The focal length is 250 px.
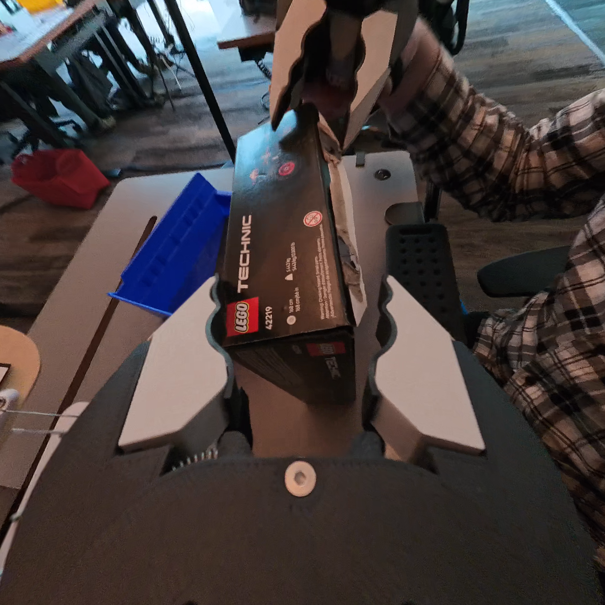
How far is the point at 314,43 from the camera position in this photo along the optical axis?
0.638 feet

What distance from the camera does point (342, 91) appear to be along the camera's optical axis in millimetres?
234

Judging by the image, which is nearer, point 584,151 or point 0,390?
point 0,390

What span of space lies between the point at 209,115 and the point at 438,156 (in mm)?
2614

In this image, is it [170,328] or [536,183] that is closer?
[170,328]

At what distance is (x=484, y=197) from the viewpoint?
37.1cm

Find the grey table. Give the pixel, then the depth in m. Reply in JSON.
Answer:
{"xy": [108, 246], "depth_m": 0.583}

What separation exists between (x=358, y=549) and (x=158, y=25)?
179.39 inches

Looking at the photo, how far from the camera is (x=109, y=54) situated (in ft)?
7.172

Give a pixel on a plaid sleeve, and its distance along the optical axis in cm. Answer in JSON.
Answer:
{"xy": [491, 157], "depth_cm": 33.3}

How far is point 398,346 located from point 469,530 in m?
0.049

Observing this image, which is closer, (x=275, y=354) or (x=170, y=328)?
(x=170, y=328)

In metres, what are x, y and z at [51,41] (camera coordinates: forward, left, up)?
(1.595, 1.578, 1.643)

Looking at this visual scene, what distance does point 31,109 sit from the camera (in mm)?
1655

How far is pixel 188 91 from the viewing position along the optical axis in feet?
8.337

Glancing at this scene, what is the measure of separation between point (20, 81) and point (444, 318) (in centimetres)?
271.2

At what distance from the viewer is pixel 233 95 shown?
2.344 meters

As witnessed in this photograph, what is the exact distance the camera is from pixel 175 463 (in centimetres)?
5.8

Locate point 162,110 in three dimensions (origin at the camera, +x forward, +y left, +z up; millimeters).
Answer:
(2457, 1352, 1862)
